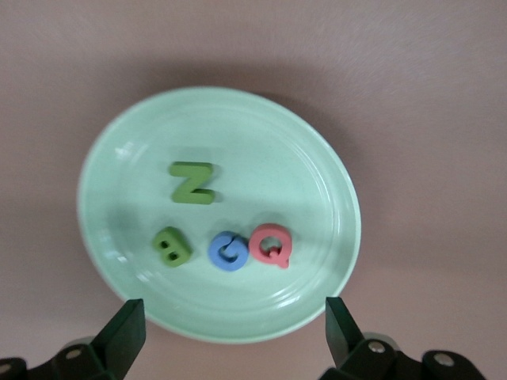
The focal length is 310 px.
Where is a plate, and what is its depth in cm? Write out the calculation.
Position in the image: (261, 131)
Opposite edges: (99, 135), (338, 294)
Apparent span = sqrt((338 - 99)**2 + (294 - 135)**2) = 287 px
Physical span ~ 19.6 cm
Depth = focal length * physical span / apparent span = 310 * 19.6 / 287 = 21.2 cm
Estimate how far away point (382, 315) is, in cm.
25.6
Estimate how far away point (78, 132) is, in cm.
22.7
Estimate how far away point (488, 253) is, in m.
0.226
